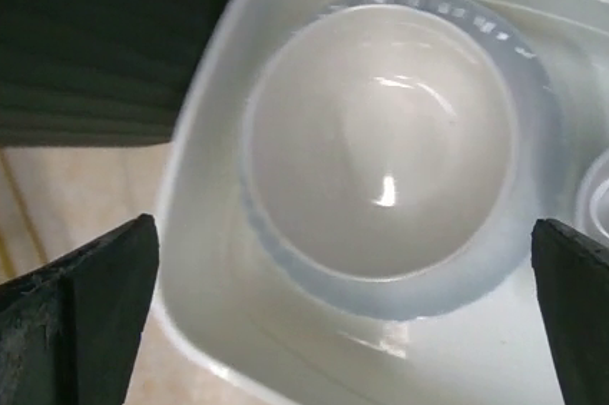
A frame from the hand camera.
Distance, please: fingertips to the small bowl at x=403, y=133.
Around 0.272 m.
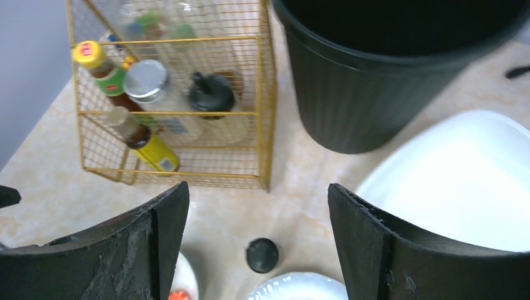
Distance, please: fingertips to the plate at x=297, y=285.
Around 0.274 m.
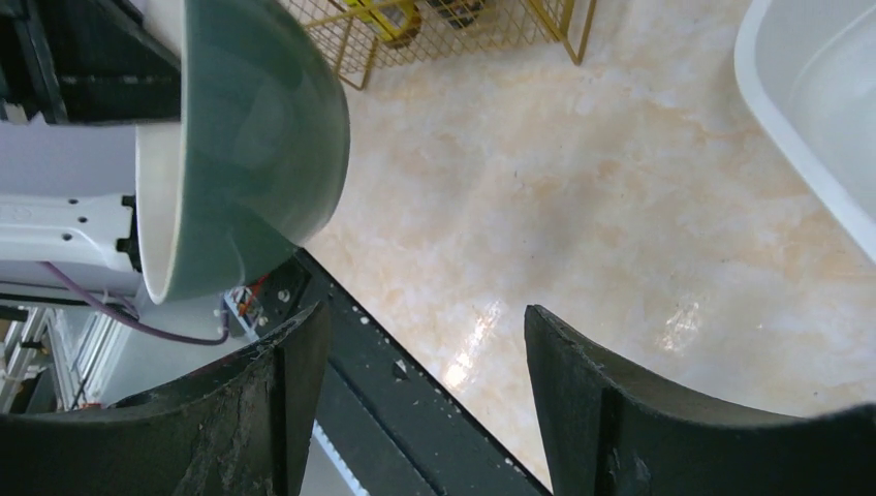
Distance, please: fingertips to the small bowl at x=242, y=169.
Around 0.082 m.
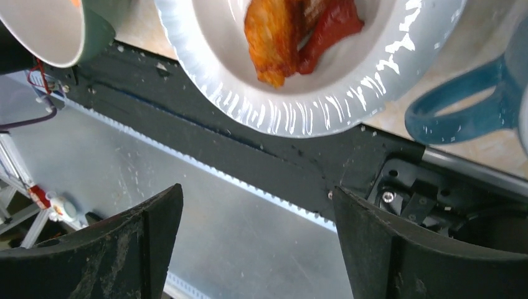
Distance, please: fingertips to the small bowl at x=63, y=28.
Around 0.301 m.
